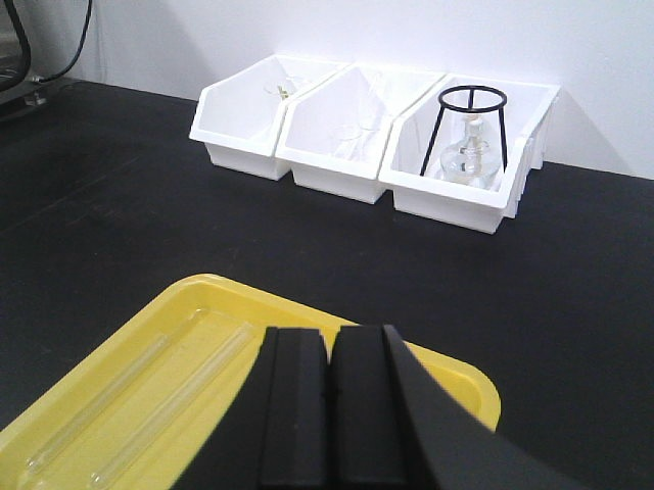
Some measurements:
**Question:** What is the true 3D distance from the spot at pixel x=68, y=124 to the spot at pixel x=606, y=69 (m)? Just the number.
**Answer:** 0.918

**Question:** does the spot at pixel x=473, y=427 sit further than 0.16m away from the lens
**Answer:** No

**Question:** I'd like to know which is nearer the camera: the spot at pixel x=54, y=58 or the spot at pixel x=277, y=34.
**Answer:** spot at pixel x=277, y=34

**Question:** Looking at this photo, is the spot at pixel x=606, y=69 or the spot at pixel x=135, y=436 farther from where the picture was taken?
**Answer:** spot at pixel x=606, y=69

